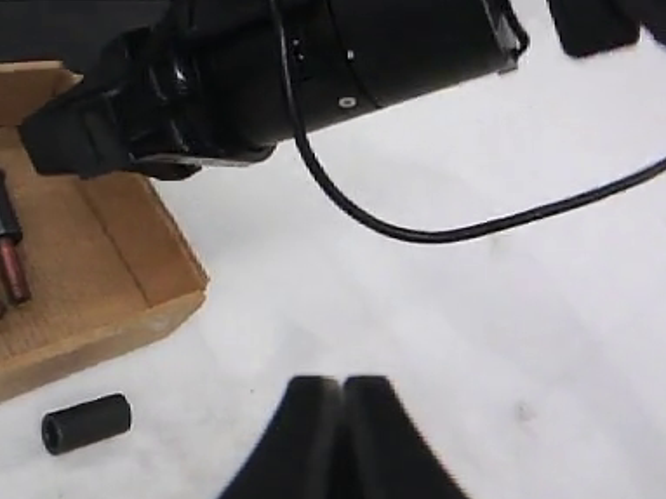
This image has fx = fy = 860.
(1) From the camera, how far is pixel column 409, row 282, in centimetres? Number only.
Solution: 55.5
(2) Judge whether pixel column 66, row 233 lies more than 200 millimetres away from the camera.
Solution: Yep
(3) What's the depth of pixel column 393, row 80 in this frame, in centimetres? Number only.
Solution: 27.2
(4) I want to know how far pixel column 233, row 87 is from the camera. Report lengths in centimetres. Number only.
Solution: 28.3
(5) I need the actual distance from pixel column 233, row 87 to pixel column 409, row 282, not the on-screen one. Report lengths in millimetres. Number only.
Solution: 294
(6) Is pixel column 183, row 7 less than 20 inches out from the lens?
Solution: Yep
